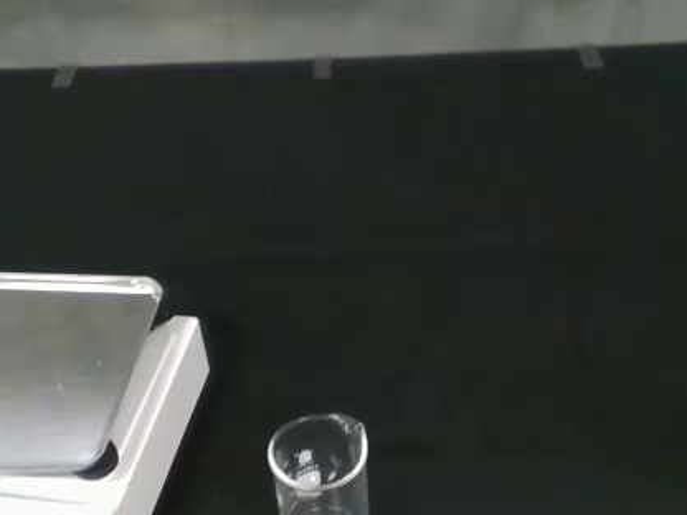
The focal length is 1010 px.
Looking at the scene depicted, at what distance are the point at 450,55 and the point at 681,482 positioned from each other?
1.825ft

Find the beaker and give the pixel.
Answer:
(317, 489)

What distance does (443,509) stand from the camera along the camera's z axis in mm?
590

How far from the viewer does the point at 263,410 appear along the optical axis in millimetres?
658

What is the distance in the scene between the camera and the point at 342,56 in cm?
109.7

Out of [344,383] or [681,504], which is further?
[344,383]

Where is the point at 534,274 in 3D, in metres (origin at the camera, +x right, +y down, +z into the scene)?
(0.143, 0.013, 0.754)

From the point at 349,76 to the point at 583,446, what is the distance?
0.501m

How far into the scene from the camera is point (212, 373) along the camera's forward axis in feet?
2.254

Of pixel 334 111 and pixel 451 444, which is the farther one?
pixel 334 111

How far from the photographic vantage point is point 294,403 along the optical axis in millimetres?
661

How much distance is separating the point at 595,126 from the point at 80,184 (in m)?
0.458

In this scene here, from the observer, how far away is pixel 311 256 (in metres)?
0.784

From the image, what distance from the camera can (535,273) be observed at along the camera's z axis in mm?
756

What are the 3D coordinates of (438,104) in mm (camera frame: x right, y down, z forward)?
(89, -143, 952)

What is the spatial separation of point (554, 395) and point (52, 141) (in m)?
0.528

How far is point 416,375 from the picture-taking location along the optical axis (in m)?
0.677

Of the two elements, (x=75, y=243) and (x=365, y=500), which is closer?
(x=365, y=500)
